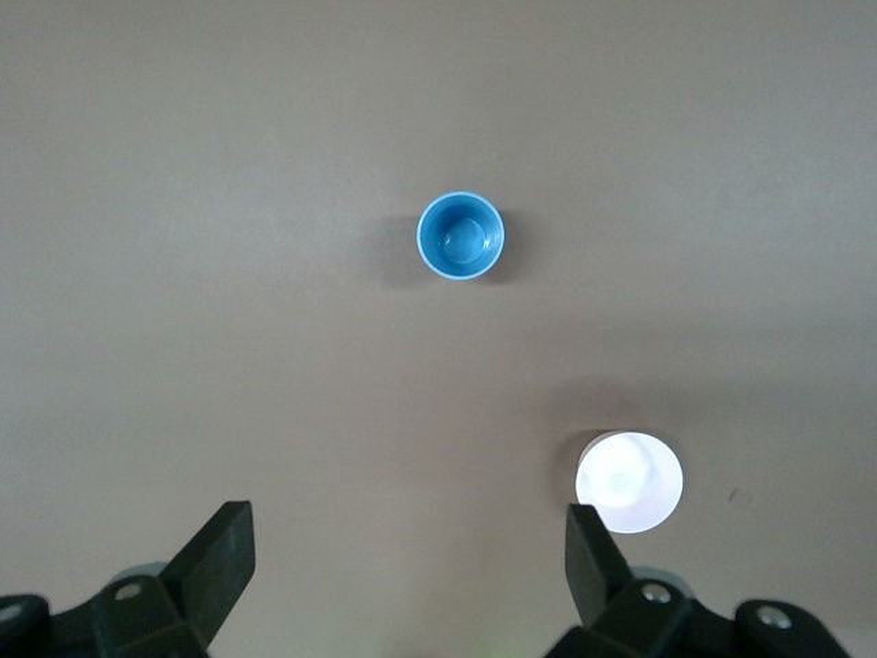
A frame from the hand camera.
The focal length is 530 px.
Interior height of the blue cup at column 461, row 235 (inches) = 3.1
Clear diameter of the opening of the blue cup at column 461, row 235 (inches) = 3.0
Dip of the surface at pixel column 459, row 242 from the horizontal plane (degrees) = 3
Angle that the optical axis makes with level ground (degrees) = 83
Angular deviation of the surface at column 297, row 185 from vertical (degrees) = 90
